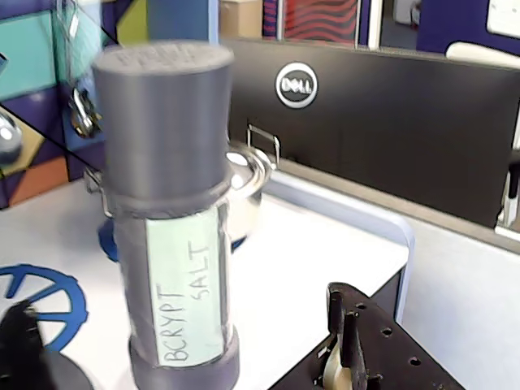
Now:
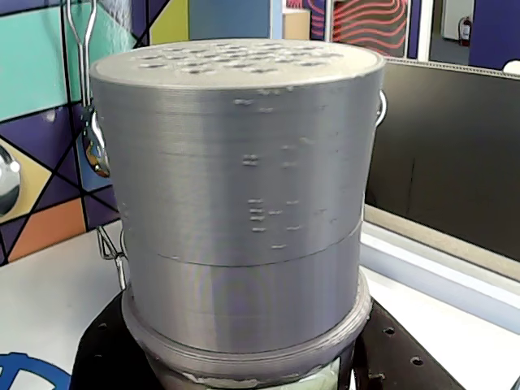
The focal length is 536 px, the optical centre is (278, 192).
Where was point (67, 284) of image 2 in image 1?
[58, 220]
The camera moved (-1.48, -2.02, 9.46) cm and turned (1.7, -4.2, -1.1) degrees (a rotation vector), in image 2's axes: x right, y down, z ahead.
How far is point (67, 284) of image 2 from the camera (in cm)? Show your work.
In image 1: (58, 220)
Lens distortion: too large to triangulate
Estimated depth ~ 26.1 cm
